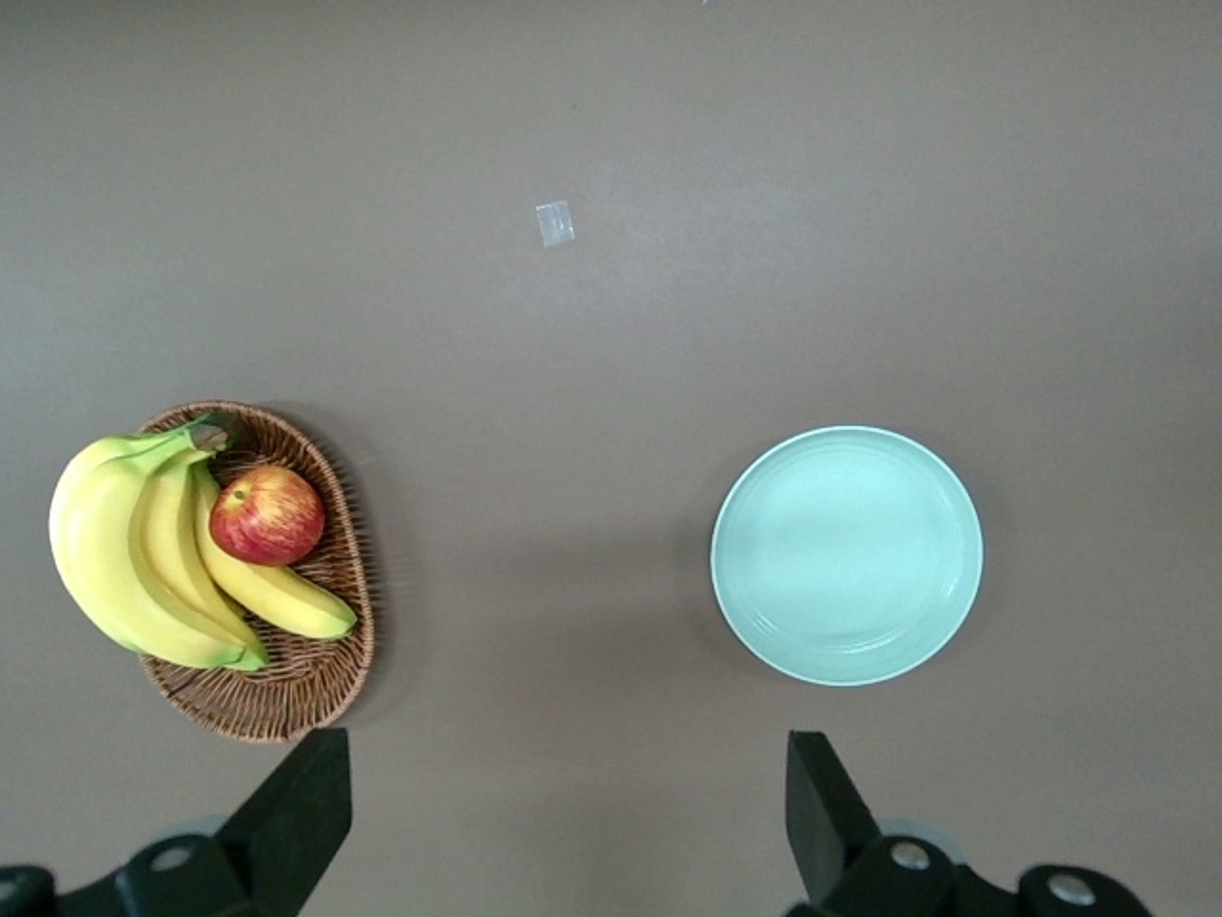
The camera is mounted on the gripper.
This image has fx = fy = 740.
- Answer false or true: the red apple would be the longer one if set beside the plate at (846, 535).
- False
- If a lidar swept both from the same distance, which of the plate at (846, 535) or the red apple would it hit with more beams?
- The plate
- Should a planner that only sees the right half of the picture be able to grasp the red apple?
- No
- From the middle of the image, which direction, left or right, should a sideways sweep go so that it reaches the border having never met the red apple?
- Right
